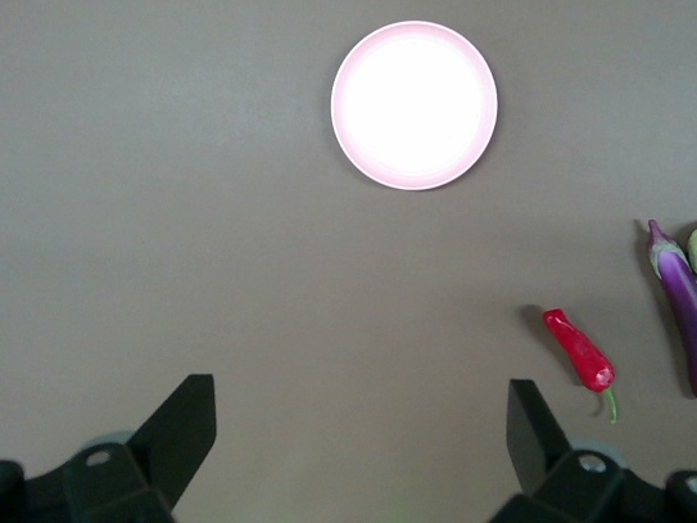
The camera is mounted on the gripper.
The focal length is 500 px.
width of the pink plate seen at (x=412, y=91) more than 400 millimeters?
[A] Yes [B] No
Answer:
B
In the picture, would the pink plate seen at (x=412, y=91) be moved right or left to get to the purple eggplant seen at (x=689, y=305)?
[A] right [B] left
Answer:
A
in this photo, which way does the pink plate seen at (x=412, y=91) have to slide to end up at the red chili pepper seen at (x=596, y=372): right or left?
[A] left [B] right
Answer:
B
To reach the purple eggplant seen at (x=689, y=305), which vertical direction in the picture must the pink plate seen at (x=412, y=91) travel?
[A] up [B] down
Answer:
B
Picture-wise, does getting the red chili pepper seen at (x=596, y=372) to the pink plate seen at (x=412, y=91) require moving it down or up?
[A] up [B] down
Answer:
A
